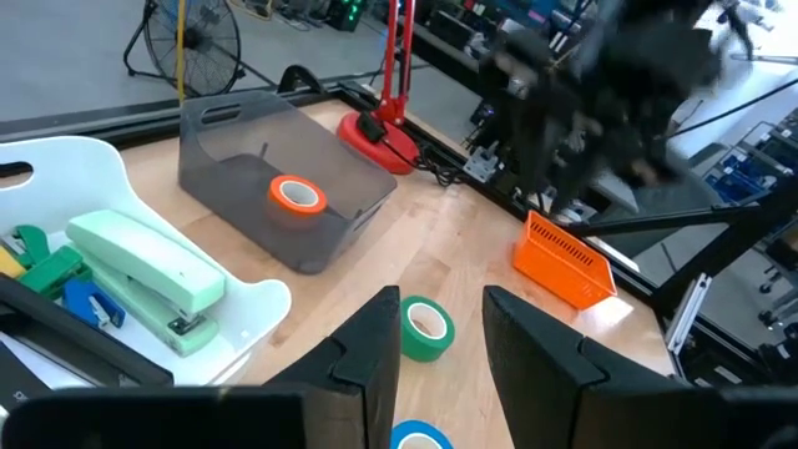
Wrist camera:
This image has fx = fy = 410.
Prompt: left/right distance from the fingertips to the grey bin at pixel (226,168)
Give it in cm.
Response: My estimate is 17.0 centimeters to the left.

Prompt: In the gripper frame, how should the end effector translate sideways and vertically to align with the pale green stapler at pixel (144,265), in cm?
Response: Move the gripper 17.6 centimeters to the left and 5.4 centimeters down.

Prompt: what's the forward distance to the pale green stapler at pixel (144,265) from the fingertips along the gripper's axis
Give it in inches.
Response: 5.4 inches or so.

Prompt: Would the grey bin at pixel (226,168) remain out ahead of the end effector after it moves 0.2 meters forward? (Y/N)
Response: Y

